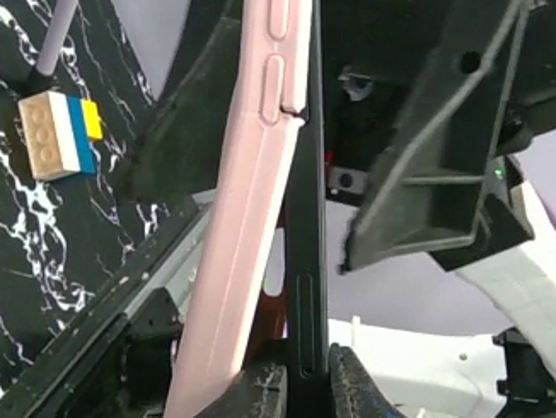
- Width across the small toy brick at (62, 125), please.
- roughly 6.3 cm
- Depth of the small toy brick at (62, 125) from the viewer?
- roughly 52.9 cm
